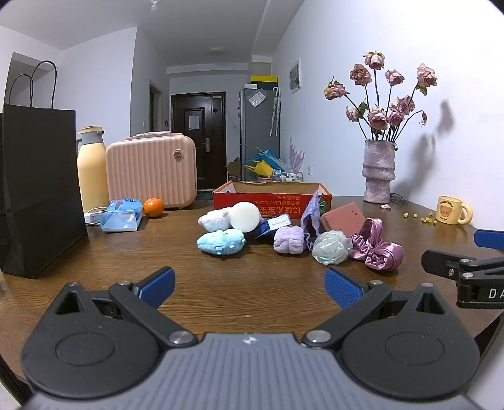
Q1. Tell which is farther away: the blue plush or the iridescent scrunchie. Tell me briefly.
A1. Farther: the blue plush

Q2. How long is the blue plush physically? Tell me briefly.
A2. close to 3.7 inches

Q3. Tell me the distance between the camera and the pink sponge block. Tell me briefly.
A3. 18.5 inches or so.

